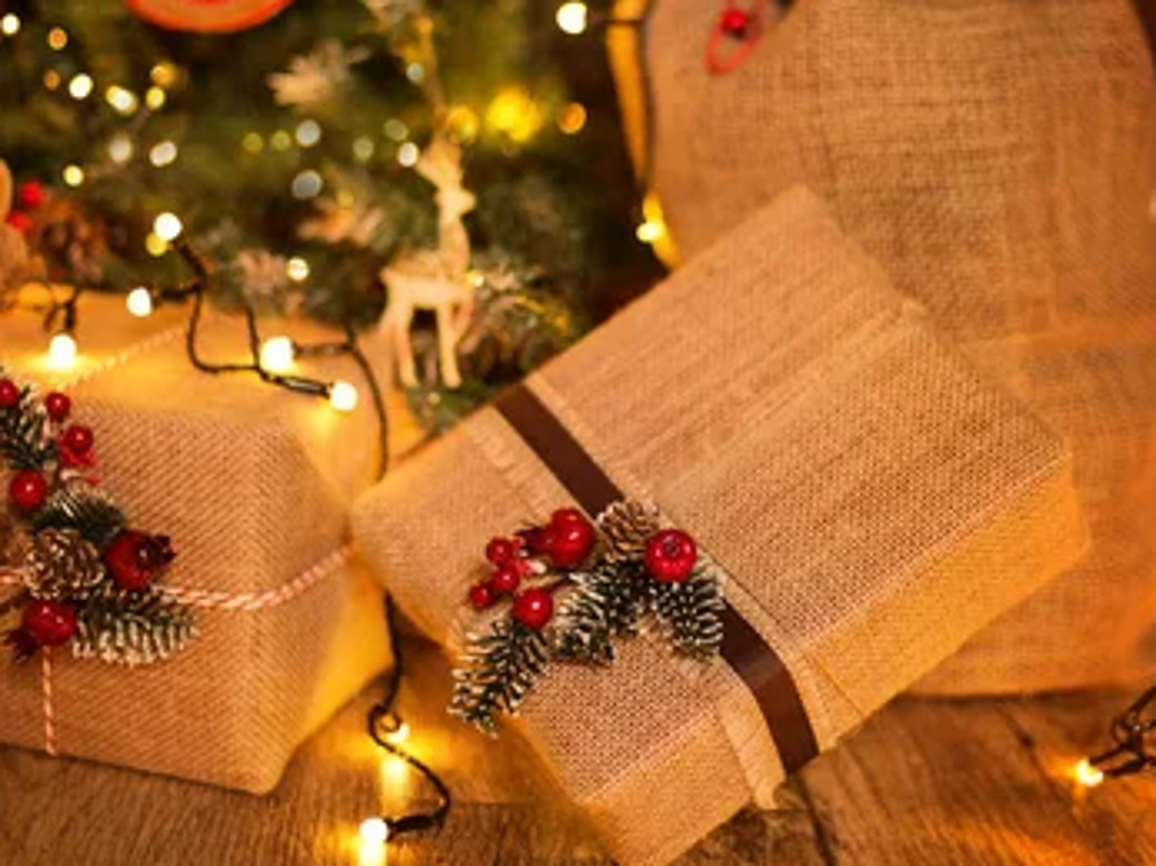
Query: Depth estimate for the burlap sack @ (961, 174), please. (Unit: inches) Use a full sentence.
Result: The camera is separated from the burlap sack @ (961, 174) by 62.3 in.
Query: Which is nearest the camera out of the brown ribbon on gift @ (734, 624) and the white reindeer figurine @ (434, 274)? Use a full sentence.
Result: Of the brown ribbon on gift @ (734, 624) and the white reindeer figurine @ (434, 274), the camera is closer to the brown ribbon on gift.
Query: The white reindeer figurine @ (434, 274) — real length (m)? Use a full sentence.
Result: At its longest, the white reindeer figurine @ (434, 274) measures roughly 0.125 m.
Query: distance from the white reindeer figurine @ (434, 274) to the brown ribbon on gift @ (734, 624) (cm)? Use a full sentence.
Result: Measured in 3D, the distance from the white reindeer figurine @ (434, 274) to the brown ribbon on gift @ (734, 624) is 31.8 cm.
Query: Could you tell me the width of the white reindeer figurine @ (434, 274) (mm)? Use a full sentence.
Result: The width across the white reindeer figurine @ (434, 274) works out to 40 mm.
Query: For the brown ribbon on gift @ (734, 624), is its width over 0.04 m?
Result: no
